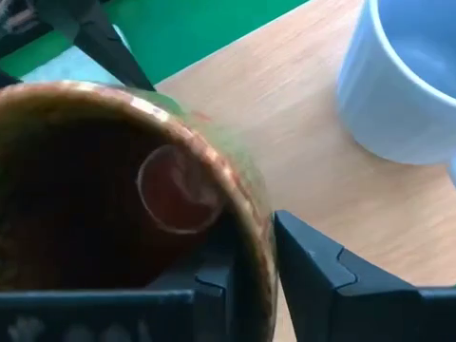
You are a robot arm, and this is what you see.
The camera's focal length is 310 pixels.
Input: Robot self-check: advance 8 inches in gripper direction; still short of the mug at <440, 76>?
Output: no
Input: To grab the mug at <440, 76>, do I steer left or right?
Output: right
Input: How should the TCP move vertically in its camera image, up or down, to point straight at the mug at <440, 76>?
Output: up
